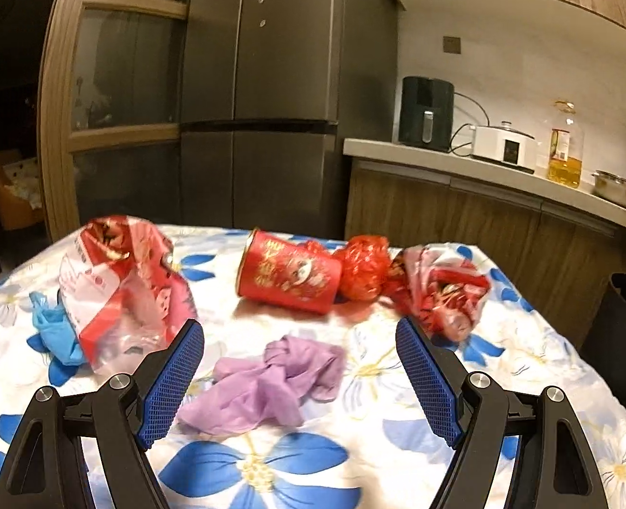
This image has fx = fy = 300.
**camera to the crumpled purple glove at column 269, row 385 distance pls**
Approximately 0.147 m.

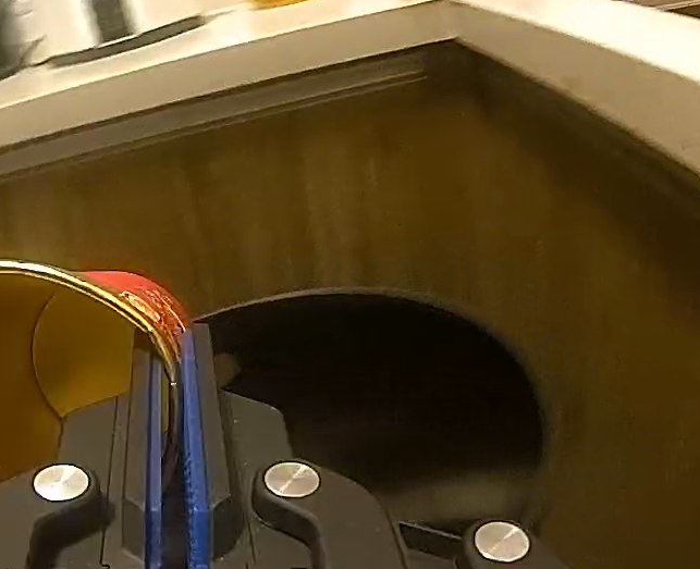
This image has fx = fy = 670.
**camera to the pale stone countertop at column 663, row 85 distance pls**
Approximately 0.317 m.

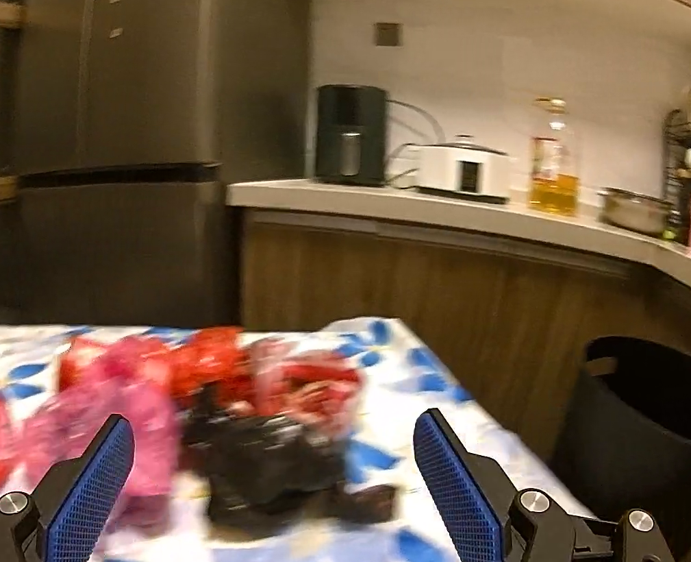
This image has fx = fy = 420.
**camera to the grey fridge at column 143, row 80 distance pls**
Approximately 0.773 m.

